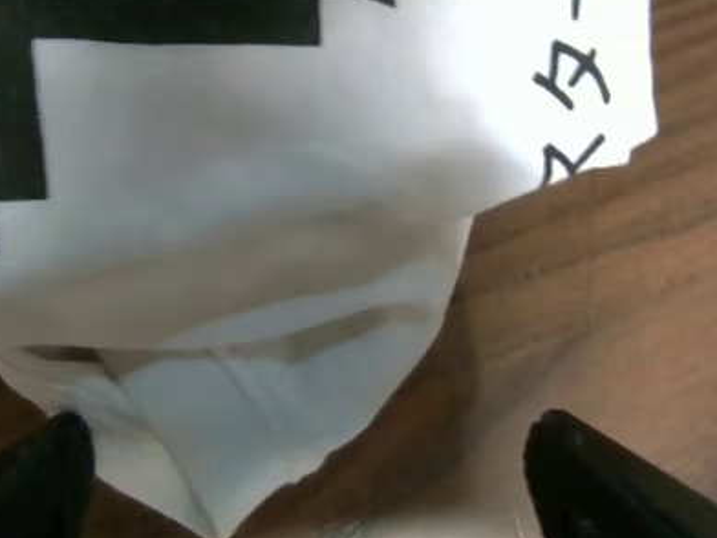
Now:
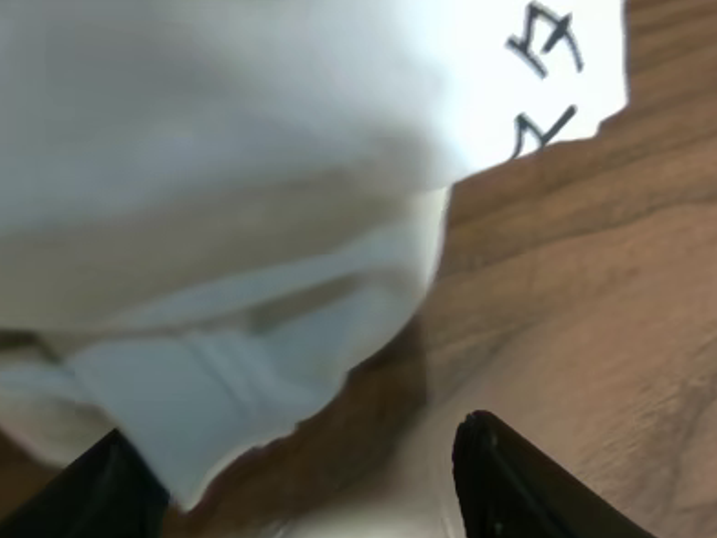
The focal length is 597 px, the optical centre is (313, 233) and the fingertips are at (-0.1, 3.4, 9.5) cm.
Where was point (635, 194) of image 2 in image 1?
[691, 201]
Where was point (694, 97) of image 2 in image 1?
out of view
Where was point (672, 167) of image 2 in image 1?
out of view
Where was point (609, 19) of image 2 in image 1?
[637, 52]
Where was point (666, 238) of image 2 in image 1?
out of view
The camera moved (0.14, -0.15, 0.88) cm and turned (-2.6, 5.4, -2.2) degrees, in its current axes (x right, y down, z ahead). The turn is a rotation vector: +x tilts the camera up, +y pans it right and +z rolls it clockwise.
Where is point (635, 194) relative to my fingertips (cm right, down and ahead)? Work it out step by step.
In image 1: (691, 201)
Lens distortion: small
With the camera's turn undone = (691, 201) rotated by (2.6, -5.4, 2.2) degrees = (619, 189)
Disparity in x = 619 - 635 = -16 px
Pixels from centre = 619 - 313 = 306 px
Depth = (focal length * move right - pixels from centre * move ahead) / disparity = (597 * 0.14 - 306 * 0.88) / (-16) = (83.58 - 269.28) / (-16) = -185.7 / (-16) = 11.6 cm
Right of the camera = (x - centre x) * depth / focal length = (635 - 313) * 11.6 / 597 = 6.3 cm
Down from the camera = (y - centre y) * depth / focal length = (194 - 233) * 11.6 / 597 = -0.8 cm
Offset = (right, down, depth) - fingertips = (6.3, -0.8, 11.6) - (-0.1, 3.4, 9.5) = (6.4, -4.2, 2.1) cm
Between the fingers? no
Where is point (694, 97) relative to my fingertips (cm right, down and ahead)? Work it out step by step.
In image 1: out of view, so can't triangulate
Depth: about 12.1 cm
Right of the camera = (x - centre x) * depth / focal length = (694 - 313) * 12.1 / 597 = 7.7 cm
Down from the camera = (y - centre y) * depth / focal length = (97 - 233) * 12.1 / 597 = -2.8 cm
Offset = (right, down, depth) - fingertips = (7.7, -2.8, 12.1) - (-0.1, 3.4, 9.5) = (7.8, -6.2, 2.6) cm
Between the fingers? no
